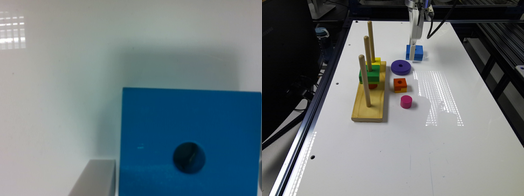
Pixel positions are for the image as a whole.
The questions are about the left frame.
How far does the camera sit from point (73, 155)?

17.0cm

Give the depth of point (209, 71) relative to the camera.

16.7cm

How far into the scene is point (166, 39), counting from the camera?

16.5cm

